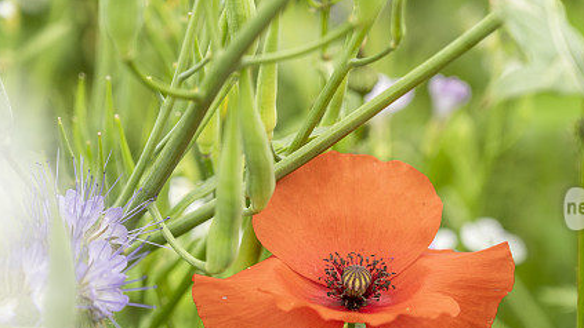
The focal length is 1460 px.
Compare the depth of the orange poppy flower at <356, 277> and the green leaf at <547, 47>; which is closer to the camera?
green leaf

How long does the poppy petal at <372, 313> measure from end to end? (Unit: millimetres) Leave out the unit.
45

From this vantage point, how far off is the green plant stalk at <359, 115>? (Unit: millimetres) Leave out the unit.
332

